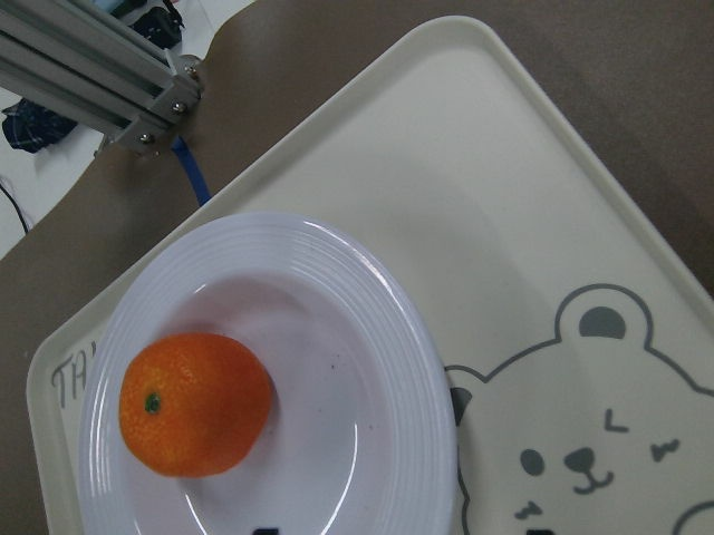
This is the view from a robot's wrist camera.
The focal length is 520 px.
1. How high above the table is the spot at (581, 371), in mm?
0 mm.
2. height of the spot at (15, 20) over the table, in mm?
110 mm.
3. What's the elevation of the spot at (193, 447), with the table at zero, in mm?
52 mm.
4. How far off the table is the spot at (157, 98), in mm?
24 mm.
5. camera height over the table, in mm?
234 mm.
